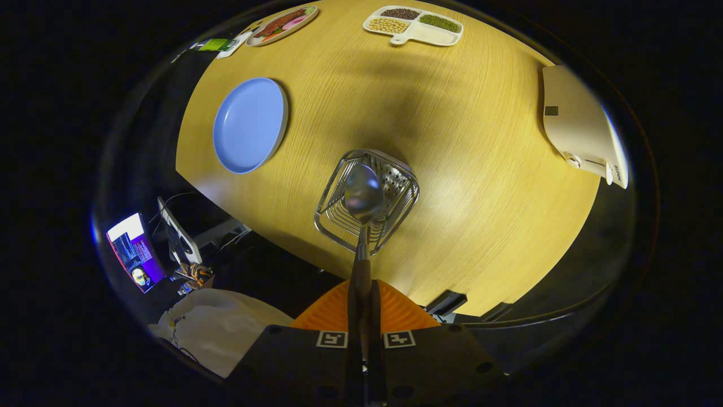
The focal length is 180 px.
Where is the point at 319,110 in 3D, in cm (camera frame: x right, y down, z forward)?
(-6.8, -16.8, 22.6)

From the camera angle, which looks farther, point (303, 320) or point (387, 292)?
point (387, 292)

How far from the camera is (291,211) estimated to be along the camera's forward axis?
0.987 ft

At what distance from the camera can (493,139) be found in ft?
0.615

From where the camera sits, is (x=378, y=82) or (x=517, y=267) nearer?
(x=378, y=82)

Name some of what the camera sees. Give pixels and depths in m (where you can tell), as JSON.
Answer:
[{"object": "blue plate", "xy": [250, 125], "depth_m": 0.253}, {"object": "wire cutlery holder", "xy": [395, 185]}, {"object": "table", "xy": [480, 169], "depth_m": 0.206}]

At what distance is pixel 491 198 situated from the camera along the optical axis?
0.702ft

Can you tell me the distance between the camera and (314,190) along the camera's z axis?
0.274 m

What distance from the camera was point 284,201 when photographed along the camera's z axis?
0.974ft

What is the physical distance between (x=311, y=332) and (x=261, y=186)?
308 millimetres

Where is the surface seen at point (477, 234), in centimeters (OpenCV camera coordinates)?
(16.3, 4.0, 23.4)

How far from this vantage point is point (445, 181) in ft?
0.730

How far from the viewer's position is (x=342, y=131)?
231 millimetres

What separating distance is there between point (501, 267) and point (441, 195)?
189mm

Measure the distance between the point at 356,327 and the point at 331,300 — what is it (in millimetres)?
35

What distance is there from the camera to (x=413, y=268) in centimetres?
27.6

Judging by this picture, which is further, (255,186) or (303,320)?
(255,186)

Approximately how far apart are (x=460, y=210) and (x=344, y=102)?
0.771ft
